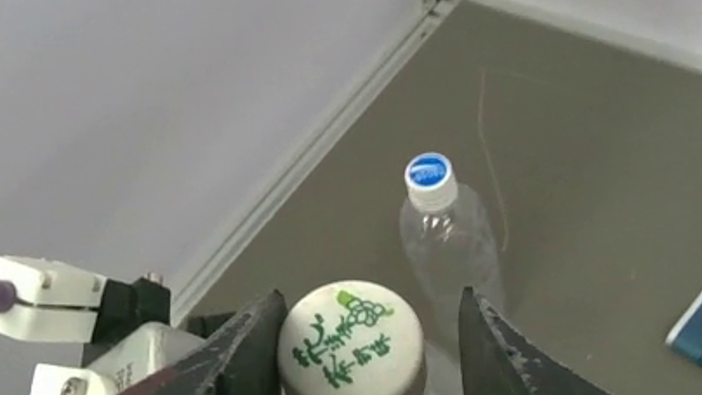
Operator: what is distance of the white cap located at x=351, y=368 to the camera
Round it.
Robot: about 13 cm
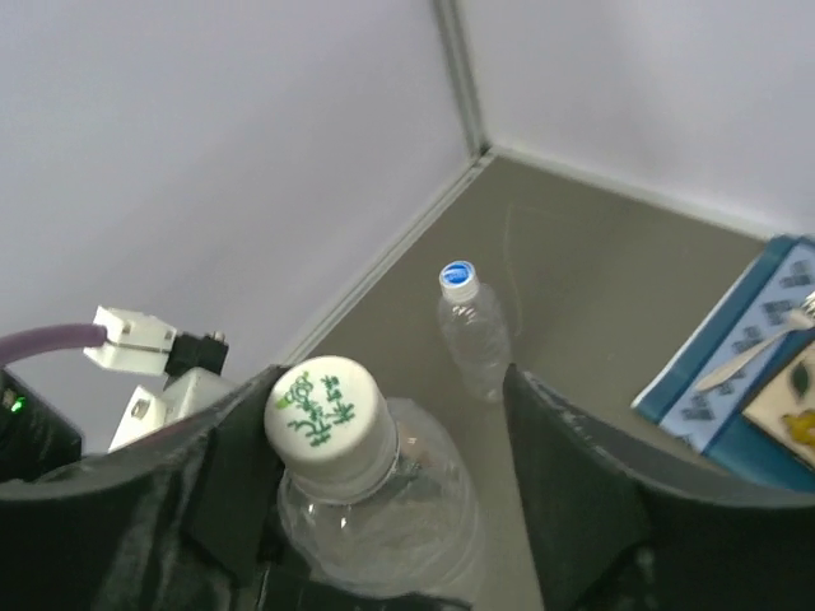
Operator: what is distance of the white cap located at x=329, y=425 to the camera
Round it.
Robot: about 12 cm
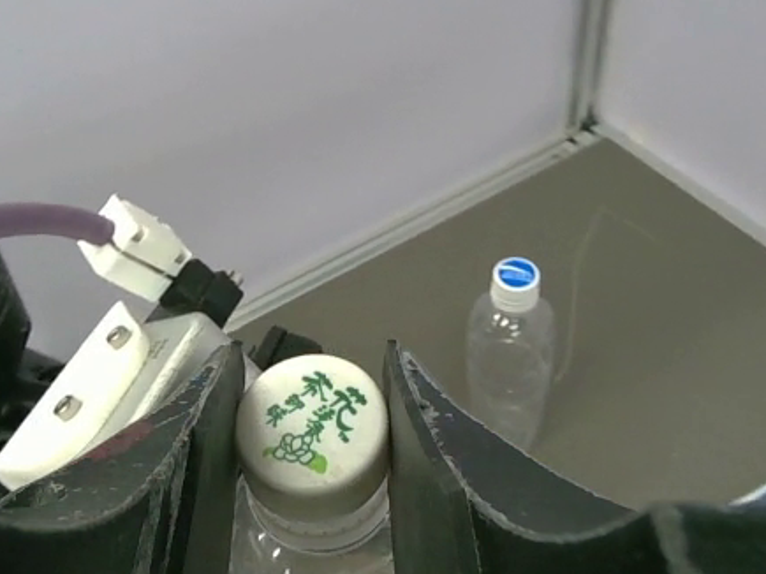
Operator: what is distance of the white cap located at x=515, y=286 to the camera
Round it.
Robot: about 45 cm
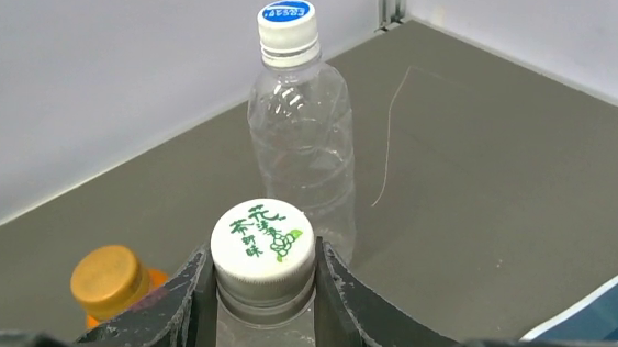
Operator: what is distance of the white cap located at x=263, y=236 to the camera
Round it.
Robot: about 12 cm
